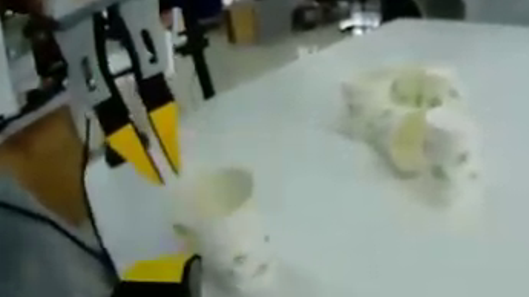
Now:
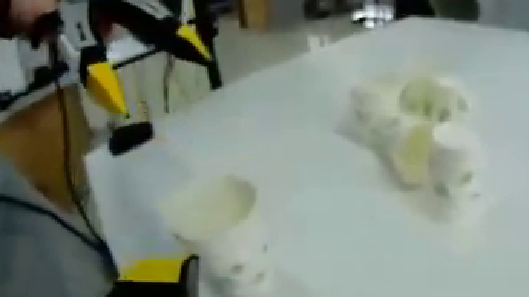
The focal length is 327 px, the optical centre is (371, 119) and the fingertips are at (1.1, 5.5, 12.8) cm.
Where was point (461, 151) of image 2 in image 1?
[456, 132]
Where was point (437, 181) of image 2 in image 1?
[434, 164]
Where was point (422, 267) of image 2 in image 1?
[423, 249]
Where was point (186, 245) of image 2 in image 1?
[186, 236]
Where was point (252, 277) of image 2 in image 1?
[254, 269]
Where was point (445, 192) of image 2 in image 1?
[442, 174]
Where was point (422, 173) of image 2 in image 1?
[417, 159]
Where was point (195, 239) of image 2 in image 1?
[195, 226]
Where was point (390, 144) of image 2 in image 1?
[383, 136]
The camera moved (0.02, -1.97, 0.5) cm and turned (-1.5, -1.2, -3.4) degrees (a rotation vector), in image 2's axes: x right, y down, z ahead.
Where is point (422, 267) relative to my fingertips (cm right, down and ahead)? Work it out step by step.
Match in image 1: (423, 249)
Lens distortion: too large to triangulate
Depth ~ 25.5 cm
Right of the camera ~ 4.3 cm
Down from the camera ~ 12.6 cm
From the fingertips = (right, down, depth) - fingertips = (4.3, 12.6, 25.5) - (1.1, 5.5, 12.8) = (3.2, 7.1, 12.7) cm
Between the fingers? no
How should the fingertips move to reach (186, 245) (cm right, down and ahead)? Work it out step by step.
Match in image 1: (186, 236)
Lens distortion: too large to triangulate
Depth ~ 18.7 cm
Right of the camera ~ -12.8 cm
Down from the camera ~ 8.8 cm
From the fingertips = (right, down, depth) - fingertips = (-12.8, 8.8, 18.7) - (1.1, 5.5, 12.8) = (-13.9, 3.3, 5.9) cm
Between the fingers? no
